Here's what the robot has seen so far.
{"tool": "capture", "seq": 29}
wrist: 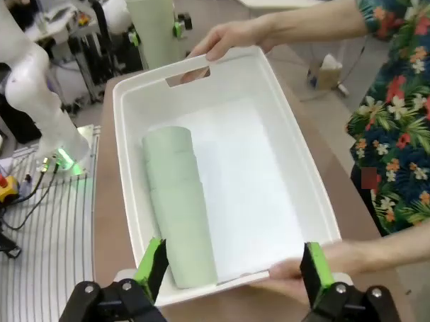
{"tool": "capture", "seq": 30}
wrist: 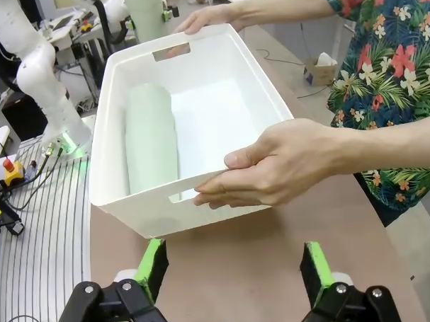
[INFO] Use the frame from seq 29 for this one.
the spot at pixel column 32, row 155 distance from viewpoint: 32.8 inches
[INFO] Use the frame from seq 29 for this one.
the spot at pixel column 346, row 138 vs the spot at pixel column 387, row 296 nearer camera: The spot at pixel column 387, row 296
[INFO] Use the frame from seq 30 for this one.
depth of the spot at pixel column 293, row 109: 27.4 inches
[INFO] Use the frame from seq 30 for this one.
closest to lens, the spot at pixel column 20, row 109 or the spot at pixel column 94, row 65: The spot at pixel column 20, row 109
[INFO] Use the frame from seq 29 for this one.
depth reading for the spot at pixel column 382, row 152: 19.7 inches
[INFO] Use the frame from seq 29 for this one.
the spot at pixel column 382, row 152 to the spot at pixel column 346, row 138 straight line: 60.2 inches
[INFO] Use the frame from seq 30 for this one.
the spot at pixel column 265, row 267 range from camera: 16.6 inches
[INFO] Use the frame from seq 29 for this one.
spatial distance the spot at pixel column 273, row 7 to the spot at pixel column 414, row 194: 56.4 inches
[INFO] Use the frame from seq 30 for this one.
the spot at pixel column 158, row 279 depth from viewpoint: 4.5 inches
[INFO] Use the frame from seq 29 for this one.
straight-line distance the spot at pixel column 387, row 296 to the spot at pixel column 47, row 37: 97.1 inches
